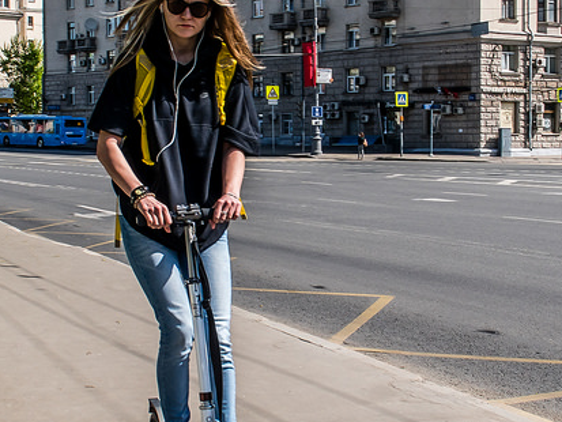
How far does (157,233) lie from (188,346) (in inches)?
17.7

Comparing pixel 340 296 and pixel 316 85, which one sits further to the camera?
pixel 316 85

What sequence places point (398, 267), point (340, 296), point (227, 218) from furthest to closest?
1. point (398, 267)
2. point (340, 296)
3. point (227, 218)

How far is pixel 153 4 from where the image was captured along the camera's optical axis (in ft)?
12.5

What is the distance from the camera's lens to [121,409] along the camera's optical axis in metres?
4.98

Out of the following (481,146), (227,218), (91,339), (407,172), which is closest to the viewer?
(227,218)

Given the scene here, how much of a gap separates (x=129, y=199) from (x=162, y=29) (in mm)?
674

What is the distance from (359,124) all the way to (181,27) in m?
55.1

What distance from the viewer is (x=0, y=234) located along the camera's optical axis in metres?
14.1

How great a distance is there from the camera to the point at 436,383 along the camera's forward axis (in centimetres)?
581

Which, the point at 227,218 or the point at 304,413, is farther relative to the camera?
the point at 304,413

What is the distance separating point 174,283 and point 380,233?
426 inches

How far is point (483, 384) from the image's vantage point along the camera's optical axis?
6.03m

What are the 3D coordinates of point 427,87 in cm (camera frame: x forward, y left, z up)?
(5438, -787, 659)

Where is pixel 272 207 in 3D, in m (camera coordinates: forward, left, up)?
(19.22, 0.15, 0.06)

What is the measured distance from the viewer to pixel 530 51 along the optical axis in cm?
5294

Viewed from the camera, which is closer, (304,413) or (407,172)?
(304,413)

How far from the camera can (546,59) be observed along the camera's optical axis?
5415 centimetres

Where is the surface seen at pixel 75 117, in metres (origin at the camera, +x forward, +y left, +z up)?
(67.23, 13.56, 6.16)

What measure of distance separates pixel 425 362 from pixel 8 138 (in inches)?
2670

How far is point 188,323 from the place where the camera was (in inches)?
149

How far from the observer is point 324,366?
583 centimetres

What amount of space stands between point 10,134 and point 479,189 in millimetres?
53073
